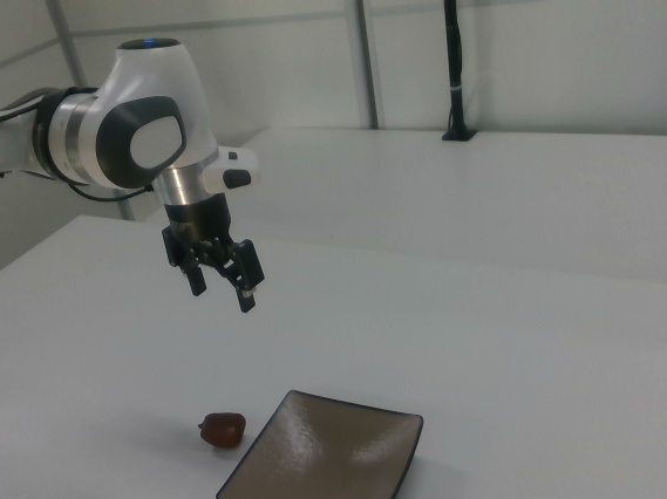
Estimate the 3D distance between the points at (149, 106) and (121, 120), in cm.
3.8
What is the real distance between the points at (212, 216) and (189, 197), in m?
0.043
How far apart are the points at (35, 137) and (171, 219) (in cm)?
18.4
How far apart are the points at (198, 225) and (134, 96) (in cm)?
18.2
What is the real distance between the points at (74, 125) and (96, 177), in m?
0.055
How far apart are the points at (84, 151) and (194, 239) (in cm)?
19.1
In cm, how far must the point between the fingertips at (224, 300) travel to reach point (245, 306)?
5.0
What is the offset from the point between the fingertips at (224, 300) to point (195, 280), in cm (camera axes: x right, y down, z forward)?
-4.1, -2.7, 1.0
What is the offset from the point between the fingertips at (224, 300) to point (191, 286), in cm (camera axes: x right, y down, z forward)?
-4.6, -1.9, 1.0
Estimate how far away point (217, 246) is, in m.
0.881
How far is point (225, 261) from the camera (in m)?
0.904
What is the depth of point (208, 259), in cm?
89.4
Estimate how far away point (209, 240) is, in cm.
88.5
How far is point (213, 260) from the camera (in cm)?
89.1
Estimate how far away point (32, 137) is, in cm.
75.0
